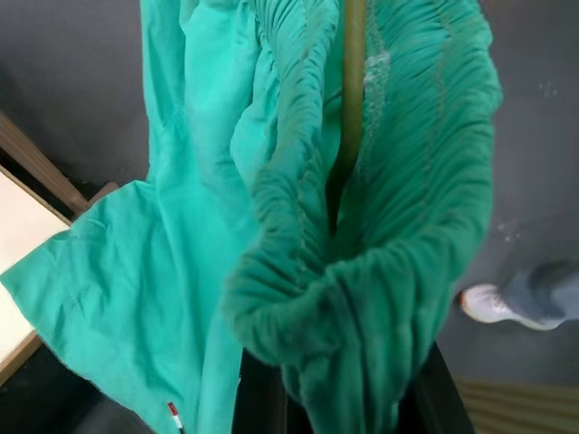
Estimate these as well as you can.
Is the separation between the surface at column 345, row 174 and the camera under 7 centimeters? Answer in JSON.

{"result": false}

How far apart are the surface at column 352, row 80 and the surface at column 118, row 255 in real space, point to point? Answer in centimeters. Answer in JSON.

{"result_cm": 15.8}

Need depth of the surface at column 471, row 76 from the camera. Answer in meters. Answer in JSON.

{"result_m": 0.073}

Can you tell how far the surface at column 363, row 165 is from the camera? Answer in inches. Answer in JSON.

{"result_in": 3.3}

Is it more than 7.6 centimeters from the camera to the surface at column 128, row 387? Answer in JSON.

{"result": true}

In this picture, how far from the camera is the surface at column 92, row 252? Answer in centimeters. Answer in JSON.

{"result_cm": 18.8}

